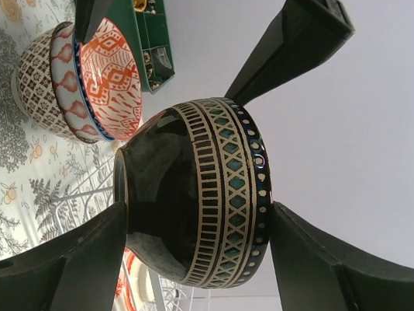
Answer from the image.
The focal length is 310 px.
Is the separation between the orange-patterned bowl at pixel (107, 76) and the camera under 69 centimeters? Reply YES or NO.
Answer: YES.
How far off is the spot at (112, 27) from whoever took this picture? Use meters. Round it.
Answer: Somewhere near 0.31 meters.
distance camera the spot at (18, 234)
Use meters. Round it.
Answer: Its depth is about 0.27 meters.
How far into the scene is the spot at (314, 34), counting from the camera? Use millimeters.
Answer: That's 144 millimeters.
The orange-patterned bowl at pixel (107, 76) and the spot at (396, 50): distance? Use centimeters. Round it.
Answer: Close to 59 centimeters.
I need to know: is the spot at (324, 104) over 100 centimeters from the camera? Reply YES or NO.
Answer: NO.
